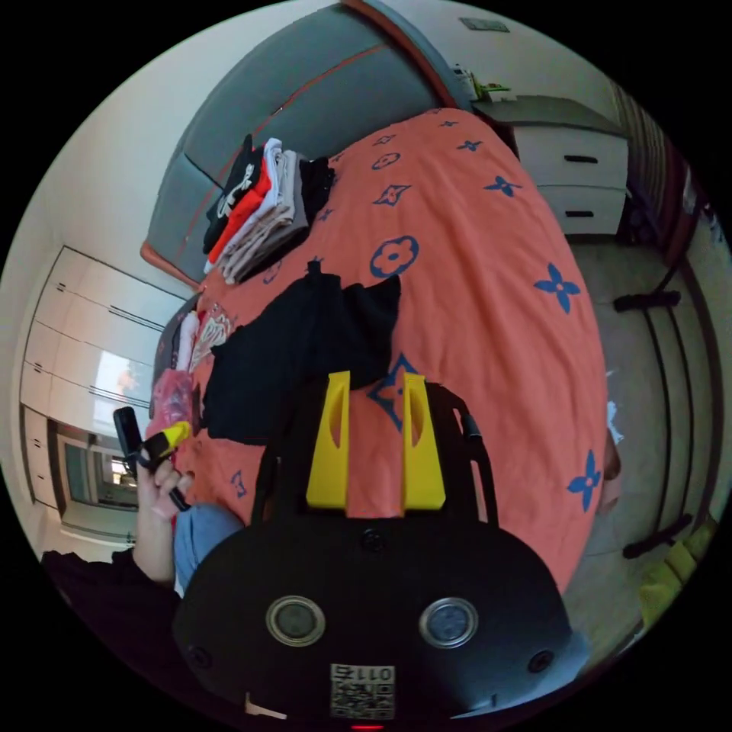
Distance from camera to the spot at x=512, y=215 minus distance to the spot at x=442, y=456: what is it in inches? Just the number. 4.1
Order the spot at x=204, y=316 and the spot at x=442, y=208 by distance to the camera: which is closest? spot at x=442, y=208
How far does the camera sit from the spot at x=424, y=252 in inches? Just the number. 9.3
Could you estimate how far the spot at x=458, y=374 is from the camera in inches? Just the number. 7.2
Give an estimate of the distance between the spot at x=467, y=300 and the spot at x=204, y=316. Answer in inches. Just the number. 49.3
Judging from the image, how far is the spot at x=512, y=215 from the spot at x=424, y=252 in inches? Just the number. 4.8
